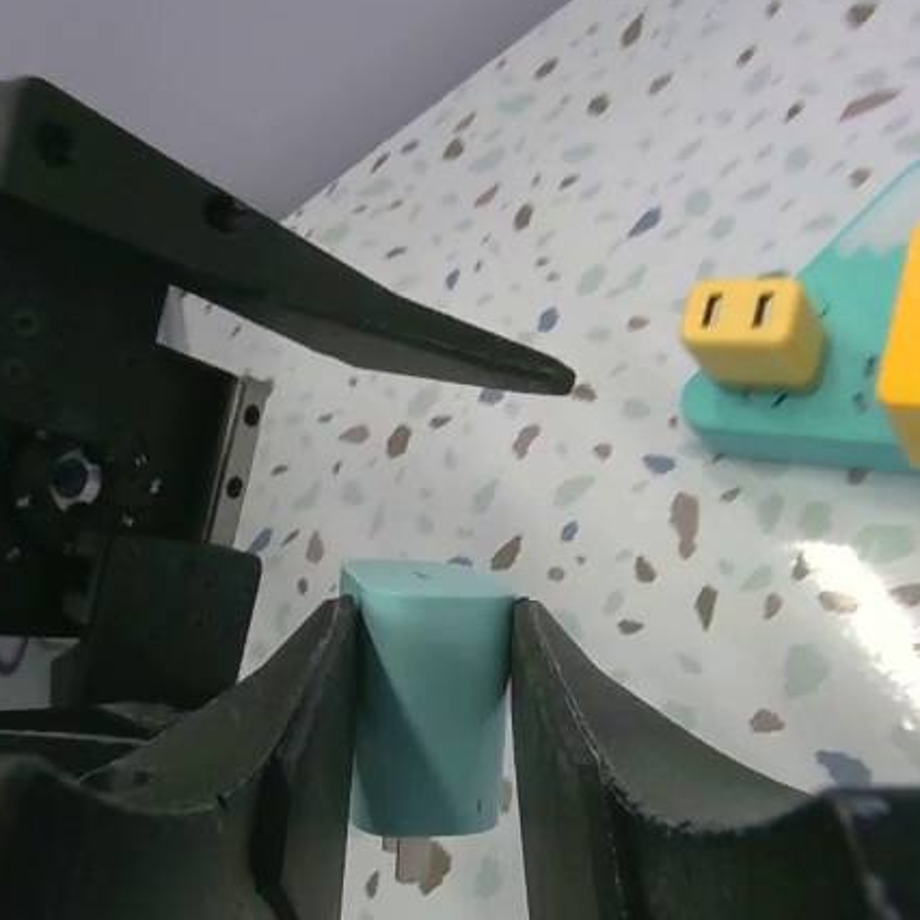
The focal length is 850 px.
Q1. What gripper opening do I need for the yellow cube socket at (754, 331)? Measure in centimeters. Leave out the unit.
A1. 4.9

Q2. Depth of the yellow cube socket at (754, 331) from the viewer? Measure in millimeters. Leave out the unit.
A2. 283

